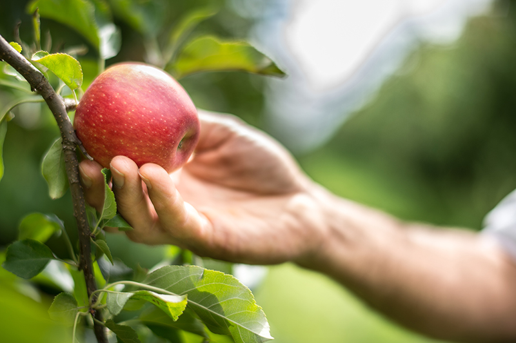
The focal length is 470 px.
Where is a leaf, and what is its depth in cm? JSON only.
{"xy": [222, 58], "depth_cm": 32.6}
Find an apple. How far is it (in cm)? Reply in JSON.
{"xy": [138, 118], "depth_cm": 25.3}
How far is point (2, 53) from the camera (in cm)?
22.0
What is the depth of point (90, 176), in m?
0.246
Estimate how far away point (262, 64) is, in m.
0.312
